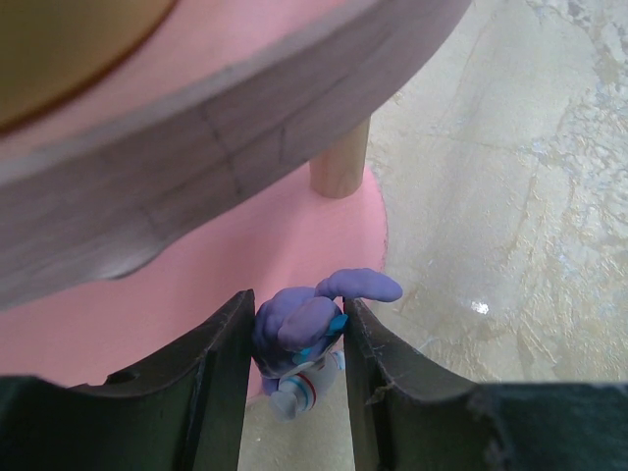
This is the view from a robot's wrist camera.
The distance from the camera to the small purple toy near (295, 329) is 12.3 cm.
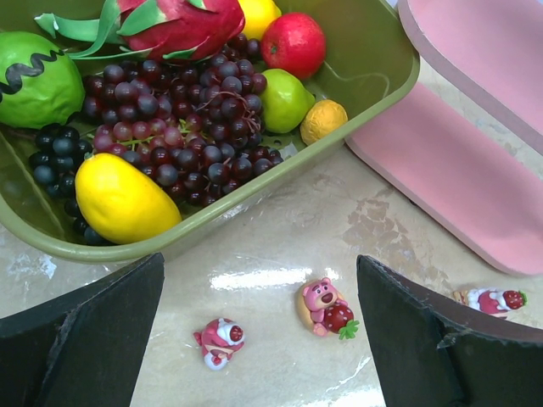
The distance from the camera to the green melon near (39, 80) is 26.5 cm.
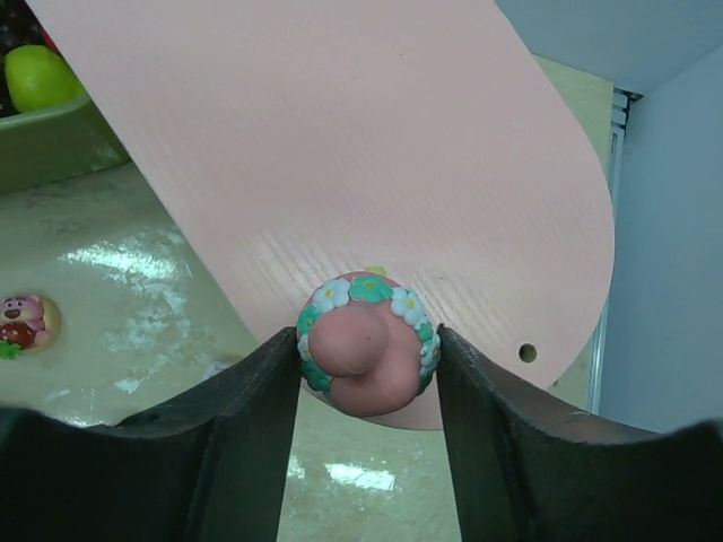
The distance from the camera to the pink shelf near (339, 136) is 18.9 cm.
